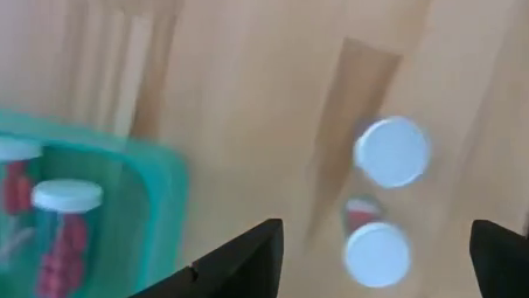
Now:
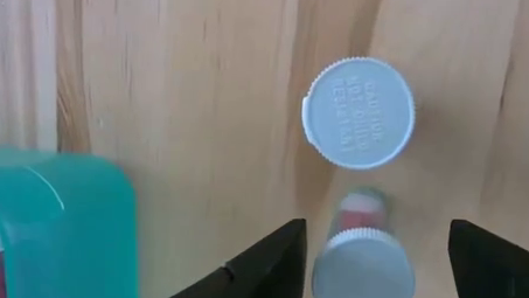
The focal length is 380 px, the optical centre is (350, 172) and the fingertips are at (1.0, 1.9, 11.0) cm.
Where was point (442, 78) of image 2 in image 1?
[429, 121]
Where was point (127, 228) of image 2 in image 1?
[179, 202]
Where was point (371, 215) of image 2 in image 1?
[372, 214]
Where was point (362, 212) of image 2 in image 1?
[365, 211]
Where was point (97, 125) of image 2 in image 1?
[166, 121]
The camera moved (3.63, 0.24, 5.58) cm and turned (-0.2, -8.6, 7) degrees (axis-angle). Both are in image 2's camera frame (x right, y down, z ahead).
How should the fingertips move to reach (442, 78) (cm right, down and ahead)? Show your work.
Same point in image 1: (429, 121)
Lens distortion: small
With the camera's turn undone = (429, 121) rotated by (0.2, 8.6, -7) degrees = (483, 104)
Shift in x = 483 − 442 = 41 px
Pixels from centre = 483 − 350 = 133 px
Depth = (focal length × move right − pixels from centre × move ahead) / shift = (380 × 3.63 − 133 × 5.58) / 41 = (1379.4 − 742.14) / 41 = 637.26 / 41 = 15.5 cm
Right of the camera = (x − centre x) × depth / focal length = (442 − 350) × 15.5 / 380 = 3.8 cm
Down from the camera = (y − centre y) × depth / focal length = (78 − 172) × 15.5 / 380 = -3.8 cm
From the fingertips = (right, down, depth) − fingertips = (3.8, -3.8, 15.5) − (1.0, 1.9, 11.0) = (2.8, -5.7, 4.5) cm
If I closed now, would that point be between the fingertips? no
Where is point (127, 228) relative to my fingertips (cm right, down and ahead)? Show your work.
Same point in image 1: (179, 202)
Lens distortion: small
With the camera's turn undone = (179, 202) rotated by (0.2, 8.6, -7) degrees = (248, 215)
Shift in x = 248 − 127 = 121 px
Pixels from centre = 248 − 350 = -102 px
Depth = (focal length × move right − pixels from centre × move ahead) / shift = (380 × 3.63 − (-102) × 5.58) / 121 = (1379.4 − (-569.16)) / 121 = 1948.56 / 121 = 16.1 cm
Right of the camera = (x − centre x) × depth / focal length = (127 − 350) × 16.1 / 380 = -9.4 cm
Down from the camera = (y − centre y) × depth / focal length = (228 − 172) × 16.1 / 380 = 2.4 cm
From the fingertips = (right, down, depth) − fingertips = (-9.4, 2.4, 16.1) − (1.0, 1.9, 11.0) = (-10.4, 0.5, 5.1) cm
If I closed now, would that point be between the fingertips? no
